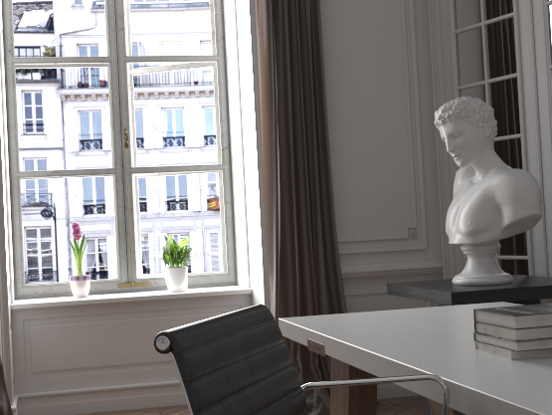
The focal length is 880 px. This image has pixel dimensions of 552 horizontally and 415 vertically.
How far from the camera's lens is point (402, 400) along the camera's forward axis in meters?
5.31

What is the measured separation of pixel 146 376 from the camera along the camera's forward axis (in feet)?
17.7

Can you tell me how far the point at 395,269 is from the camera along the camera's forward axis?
17.7 feet

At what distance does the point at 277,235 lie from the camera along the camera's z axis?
16.7ft

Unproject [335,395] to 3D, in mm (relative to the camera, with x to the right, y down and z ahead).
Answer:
(192, 610, 2875)

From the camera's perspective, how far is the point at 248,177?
5506 millimetres

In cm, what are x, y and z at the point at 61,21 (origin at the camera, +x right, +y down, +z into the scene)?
(-209, -181, 843)

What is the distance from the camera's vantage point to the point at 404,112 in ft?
18.0

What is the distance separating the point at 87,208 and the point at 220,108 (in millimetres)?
3038

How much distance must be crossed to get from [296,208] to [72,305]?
4.82 ft

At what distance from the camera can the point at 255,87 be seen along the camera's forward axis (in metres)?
5.25

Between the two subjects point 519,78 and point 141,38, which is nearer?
point 519,78

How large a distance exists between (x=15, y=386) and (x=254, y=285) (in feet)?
5.13

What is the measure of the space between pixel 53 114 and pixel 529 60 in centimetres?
501

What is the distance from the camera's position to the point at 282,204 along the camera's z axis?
16.9ft

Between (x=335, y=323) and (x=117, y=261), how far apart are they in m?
3.10

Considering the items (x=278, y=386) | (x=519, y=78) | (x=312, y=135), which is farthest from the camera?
(x=312, y=135)

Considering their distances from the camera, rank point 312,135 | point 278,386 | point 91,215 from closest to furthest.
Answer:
point 278,386 < point 312,135 < point 91,215

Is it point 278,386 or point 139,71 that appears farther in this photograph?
point 139,71

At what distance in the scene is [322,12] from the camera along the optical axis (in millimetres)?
5383

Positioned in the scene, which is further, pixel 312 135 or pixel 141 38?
pixel 141 38

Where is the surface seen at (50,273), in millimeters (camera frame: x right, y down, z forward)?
(-2164, 630, 8317)

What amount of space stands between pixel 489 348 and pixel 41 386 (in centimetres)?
365
